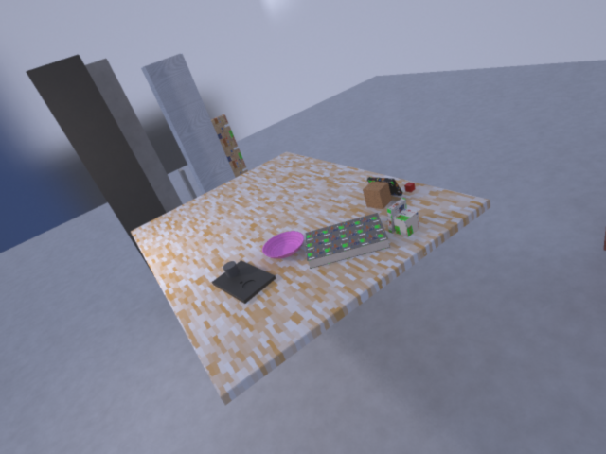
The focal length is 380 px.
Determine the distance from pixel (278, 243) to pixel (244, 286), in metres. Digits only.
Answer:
0.206
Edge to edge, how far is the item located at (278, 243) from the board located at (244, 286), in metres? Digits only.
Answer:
0.044
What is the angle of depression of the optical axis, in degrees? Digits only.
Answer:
28
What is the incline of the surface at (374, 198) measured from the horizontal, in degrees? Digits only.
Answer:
90
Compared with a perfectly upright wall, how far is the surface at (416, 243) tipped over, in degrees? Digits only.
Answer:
90
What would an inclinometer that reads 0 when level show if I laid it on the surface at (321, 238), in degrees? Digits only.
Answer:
0
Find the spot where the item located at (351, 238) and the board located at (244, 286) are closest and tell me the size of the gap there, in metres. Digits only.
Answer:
0.101
